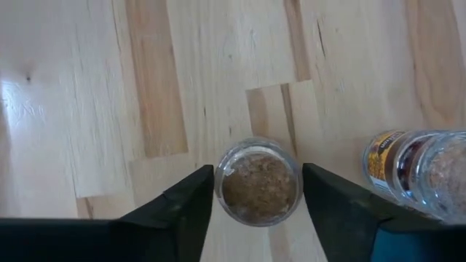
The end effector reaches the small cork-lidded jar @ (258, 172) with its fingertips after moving 0.0 centimeters right, 0.4 centimeters up and 0.5 centimeters back.
